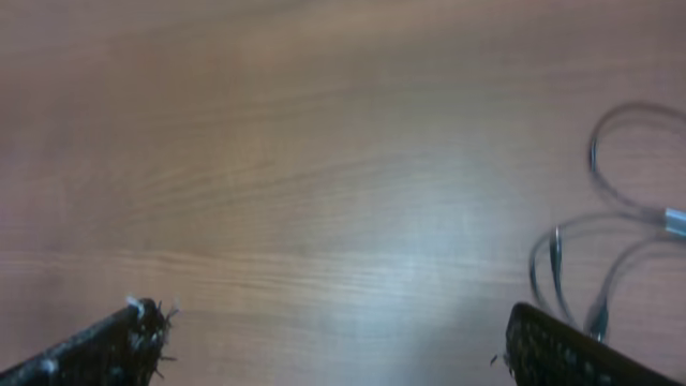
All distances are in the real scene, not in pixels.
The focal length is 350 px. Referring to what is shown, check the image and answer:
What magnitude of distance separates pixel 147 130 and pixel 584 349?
615 mm

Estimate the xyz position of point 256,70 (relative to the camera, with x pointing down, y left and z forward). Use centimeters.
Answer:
(-18.4, 12.7, 52.8)

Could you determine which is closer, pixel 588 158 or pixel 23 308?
pixel 588 158

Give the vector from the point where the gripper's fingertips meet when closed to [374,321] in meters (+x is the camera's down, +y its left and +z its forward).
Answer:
(0.107, -0.038, 0.285)

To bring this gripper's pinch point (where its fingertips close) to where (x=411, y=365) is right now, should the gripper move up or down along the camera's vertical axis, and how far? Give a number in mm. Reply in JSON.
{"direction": "down", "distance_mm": 145}

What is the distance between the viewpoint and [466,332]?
13.88 inches

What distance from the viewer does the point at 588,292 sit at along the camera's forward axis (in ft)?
1.099

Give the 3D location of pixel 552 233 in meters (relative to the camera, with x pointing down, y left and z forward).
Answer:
(0.044, -0.220, 0.358)

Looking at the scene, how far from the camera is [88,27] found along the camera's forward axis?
662 mm

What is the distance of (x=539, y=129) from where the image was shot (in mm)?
391

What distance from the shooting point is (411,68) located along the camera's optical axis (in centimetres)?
45.7

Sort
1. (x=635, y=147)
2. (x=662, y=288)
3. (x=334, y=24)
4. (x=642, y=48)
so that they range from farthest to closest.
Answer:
(x=334, y=24), (x=642, y=48), (x=635, y=147), (x=662, y=288)

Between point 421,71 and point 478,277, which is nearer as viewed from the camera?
point 478,277

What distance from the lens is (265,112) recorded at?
500 millimetres

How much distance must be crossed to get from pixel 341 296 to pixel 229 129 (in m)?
0.288

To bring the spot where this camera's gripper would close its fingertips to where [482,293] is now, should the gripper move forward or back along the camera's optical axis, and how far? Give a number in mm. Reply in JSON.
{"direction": "forward", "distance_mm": 264}

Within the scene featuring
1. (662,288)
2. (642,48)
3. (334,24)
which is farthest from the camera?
(334,24)

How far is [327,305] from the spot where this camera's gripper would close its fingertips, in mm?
318

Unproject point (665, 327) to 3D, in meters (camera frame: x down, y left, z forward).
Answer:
(0.123, -0.293, 0.312)

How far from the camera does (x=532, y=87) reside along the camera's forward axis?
1.335 feet

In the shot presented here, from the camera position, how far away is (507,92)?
1.355 ft

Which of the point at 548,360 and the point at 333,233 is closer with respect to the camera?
the point at 548,360

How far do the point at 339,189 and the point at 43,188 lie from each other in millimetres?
517

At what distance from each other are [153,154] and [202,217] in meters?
0.145

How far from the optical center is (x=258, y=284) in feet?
1.400

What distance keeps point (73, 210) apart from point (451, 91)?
593 millimetres

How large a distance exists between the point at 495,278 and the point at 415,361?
120 mm
